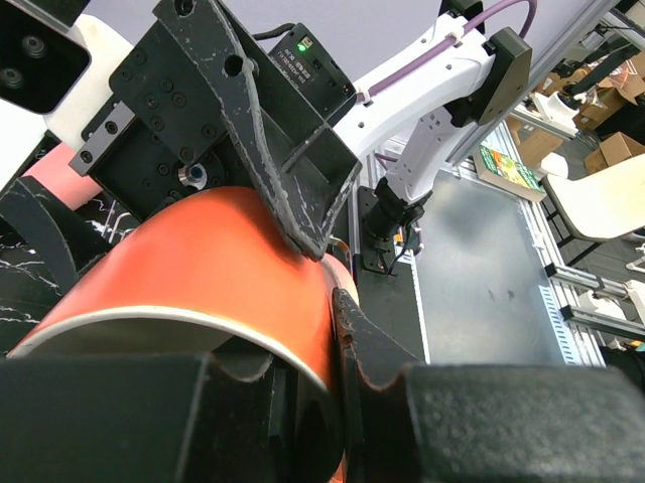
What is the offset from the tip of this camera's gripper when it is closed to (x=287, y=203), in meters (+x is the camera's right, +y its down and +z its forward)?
(-0.009, -0.032, -0.033)

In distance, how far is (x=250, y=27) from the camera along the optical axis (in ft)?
2.454

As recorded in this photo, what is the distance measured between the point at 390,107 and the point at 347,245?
40.6cm

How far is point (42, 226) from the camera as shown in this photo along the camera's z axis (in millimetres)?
169

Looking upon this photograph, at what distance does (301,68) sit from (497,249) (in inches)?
30.98

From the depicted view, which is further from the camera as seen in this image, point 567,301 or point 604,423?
point 567,301

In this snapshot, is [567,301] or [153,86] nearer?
[153,86]

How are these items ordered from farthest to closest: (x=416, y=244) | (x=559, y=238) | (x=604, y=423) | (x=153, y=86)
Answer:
(x=559, y=238)
(x=416, y=244)
(x=153, y=86)
(x=604, y=423)

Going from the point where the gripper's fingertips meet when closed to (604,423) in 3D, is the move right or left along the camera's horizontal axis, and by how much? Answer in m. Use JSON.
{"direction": "right", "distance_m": 0.024}

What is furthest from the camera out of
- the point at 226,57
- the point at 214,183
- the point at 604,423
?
the point at 214,183

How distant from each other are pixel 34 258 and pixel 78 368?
570 mm

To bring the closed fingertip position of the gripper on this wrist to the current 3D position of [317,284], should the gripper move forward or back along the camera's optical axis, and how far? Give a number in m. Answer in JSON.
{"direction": "back", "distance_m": 0.030}

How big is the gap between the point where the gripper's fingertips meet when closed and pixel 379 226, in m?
0.583

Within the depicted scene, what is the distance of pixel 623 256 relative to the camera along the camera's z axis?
287.0cm

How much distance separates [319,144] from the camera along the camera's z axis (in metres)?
0.166

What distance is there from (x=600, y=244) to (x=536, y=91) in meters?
1.092

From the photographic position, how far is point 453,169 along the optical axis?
3.300 ft

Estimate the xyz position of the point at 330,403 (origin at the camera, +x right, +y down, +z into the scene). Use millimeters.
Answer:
(1, 35, 87)

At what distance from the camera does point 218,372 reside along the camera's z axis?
0.130 feet

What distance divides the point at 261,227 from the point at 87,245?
9.9cm

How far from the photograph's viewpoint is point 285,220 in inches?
4.42

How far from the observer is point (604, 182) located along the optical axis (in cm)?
210.8

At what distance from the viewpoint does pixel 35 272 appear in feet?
1.578

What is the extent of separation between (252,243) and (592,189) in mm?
2552

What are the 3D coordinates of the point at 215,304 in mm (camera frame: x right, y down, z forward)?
(-22, 12, 81)

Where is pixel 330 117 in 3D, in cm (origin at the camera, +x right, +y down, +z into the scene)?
(0.4, -8.6, 26.4)

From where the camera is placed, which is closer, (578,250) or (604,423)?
(604,423)
